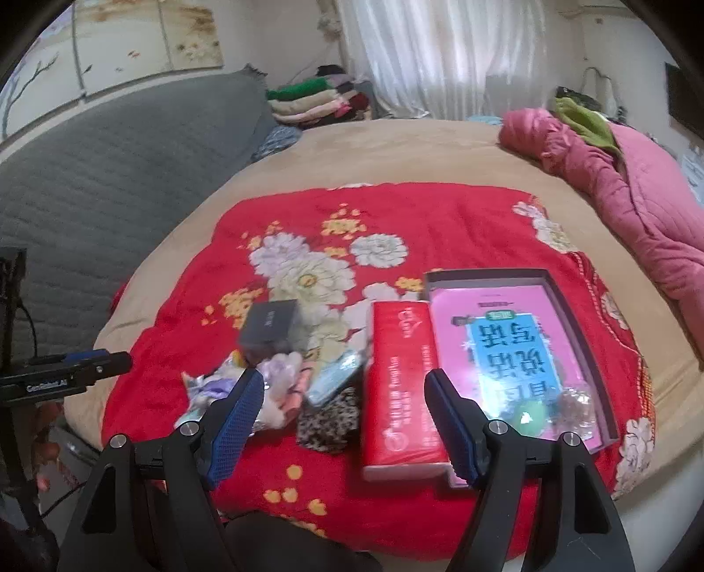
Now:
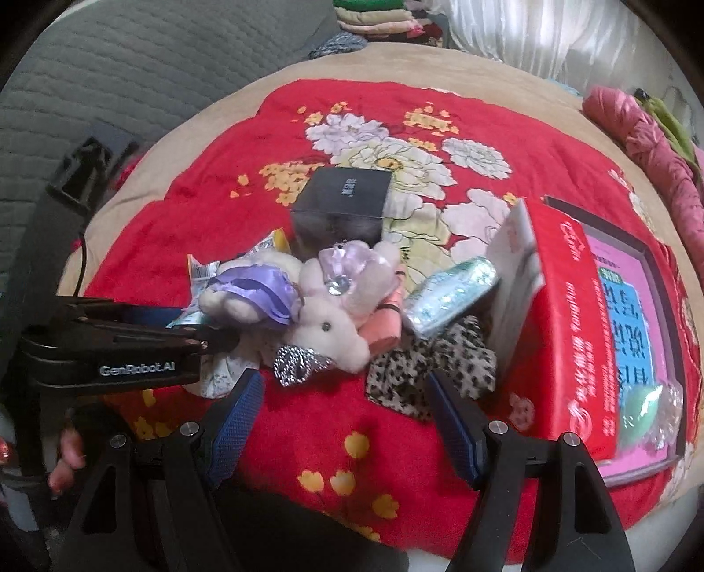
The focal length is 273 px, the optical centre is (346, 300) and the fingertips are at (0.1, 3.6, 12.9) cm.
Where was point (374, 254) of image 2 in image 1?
[284, 363]
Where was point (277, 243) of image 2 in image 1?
[235, 361]
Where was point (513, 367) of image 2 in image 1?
[363, 415]
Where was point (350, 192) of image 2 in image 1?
[270, 323]
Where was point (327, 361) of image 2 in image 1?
[262, 424]
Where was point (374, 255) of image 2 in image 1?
[284, 364]
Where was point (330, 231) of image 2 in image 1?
[265, 348]
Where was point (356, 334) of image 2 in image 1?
[277, 408]
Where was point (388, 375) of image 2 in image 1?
[306, 430]
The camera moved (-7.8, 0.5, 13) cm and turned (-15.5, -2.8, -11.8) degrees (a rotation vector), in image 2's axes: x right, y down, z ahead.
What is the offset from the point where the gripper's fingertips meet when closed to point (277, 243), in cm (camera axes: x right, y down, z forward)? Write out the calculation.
In image 1: (235, 361)
Lens distortion: too large to triangulate
Depth ~ 23.2 cm
Right of the camera ~ -6.1 cm
Down from the camera ~ -5.1 cm
Offset = (right, down, depth) - fingertips = (-6.1, -5.1, 23.2) - (0.1, 3.6, 12.9) = (-6.2, -8.7, 10.3) cm
If I closed now, would that point be between the fingertips? no
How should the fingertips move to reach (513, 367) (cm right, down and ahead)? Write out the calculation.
In image 1: (363, 415)
Lens distortion: too large to triangulate
Depth ~ 12.5 cm
Right of the camera ~ 9.1 cm
Down from the camera ~ 3.6 cm
Offset = (right, down, depth) - fingertips = (9.1, 3.6, 12.5) - (0.1, 3.6, 12.9) = (9.0, 0.0, -0.4) cm
If I closed now, would that point be between the fingertips? no
